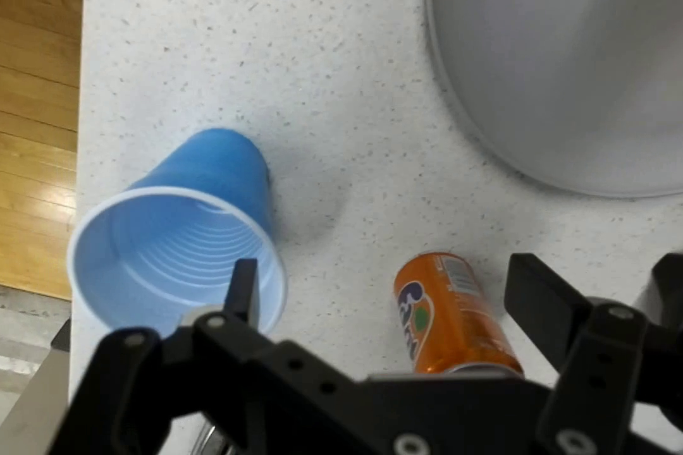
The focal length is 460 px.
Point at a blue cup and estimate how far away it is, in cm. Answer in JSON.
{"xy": [161, 241], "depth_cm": 25.5}
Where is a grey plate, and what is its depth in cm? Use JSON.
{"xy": [568, 73], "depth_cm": 25.7}
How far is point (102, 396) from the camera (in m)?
0.09
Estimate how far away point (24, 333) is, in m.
1.60
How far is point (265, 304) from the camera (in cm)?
21.6
